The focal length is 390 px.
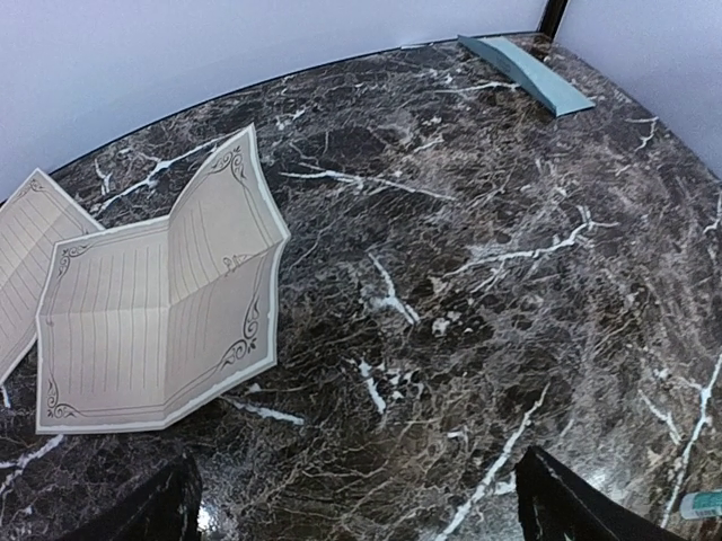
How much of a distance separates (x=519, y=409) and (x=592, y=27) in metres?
0.778

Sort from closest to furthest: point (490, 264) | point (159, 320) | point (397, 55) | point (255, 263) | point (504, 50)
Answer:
point (255, 263) → point (159, 320) → point (490, 264) → point (397, 55) → point (504, 50)

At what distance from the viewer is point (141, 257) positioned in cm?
30.4

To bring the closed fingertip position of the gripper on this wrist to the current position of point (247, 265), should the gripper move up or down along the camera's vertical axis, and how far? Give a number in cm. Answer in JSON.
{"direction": "up", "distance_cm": 5.8}

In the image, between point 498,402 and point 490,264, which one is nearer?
point 498,402

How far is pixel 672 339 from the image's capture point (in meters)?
0.284

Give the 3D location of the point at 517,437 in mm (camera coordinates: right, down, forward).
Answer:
(118, 119, 243)

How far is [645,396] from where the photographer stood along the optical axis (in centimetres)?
25.6

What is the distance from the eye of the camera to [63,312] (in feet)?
0.870

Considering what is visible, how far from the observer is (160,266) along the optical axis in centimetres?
30.1

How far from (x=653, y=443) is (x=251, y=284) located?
34.0cm

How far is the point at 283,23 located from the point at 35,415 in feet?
1.668

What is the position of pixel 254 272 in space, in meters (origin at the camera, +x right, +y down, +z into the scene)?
(-0.057, 0.000, 0.223)

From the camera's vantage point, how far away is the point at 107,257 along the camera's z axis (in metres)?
0.301

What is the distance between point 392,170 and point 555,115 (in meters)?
0.278

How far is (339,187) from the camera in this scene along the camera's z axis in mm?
355

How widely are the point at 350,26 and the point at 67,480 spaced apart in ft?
2.006

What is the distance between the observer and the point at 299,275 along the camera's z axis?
304 mm

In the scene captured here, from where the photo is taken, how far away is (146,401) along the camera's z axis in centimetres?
24.2

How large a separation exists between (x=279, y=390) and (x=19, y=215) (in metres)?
0.347

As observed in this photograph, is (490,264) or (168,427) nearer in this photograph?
(168,427)

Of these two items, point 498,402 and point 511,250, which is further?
point 511,250

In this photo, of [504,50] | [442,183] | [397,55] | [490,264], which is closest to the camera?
[490,264]

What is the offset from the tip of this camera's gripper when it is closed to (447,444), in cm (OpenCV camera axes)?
(6.3, 6.3, 14.8)

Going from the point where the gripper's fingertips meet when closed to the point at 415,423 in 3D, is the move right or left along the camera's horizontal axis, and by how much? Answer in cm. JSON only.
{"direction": "right", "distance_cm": 4.1}

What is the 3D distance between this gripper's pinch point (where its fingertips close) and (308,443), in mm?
161

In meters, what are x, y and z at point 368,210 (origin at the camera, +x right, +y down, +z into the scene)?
(0.015, -0.055, 0.342)
